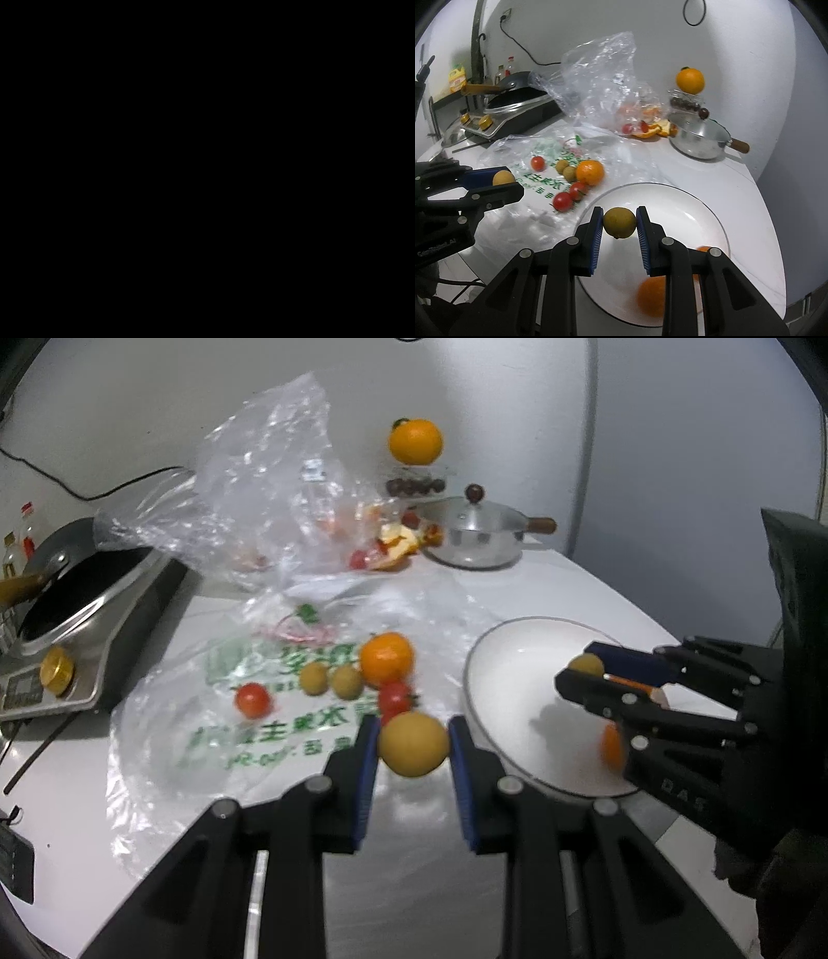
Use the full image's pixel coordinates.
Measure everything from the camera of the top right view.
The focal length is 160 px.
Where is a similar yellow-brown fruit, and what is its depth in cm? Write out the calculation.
Location: (620, 223)
Endpoints: (619, 206), (619, 239)
Size in pixels = 239 - 206 = 33 px
Physical size: about 2.4 cm
Depth = focal length * physical size / size in pixels = 160 * 2.4 / 33 = 11.6 cm
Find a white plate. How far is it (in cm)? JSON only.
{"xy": [676, 206], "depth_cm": 20.4}
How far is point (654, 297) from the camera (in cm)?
9.5
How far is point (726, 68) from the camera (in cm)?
41.4
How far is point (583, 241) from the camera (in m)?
0.08
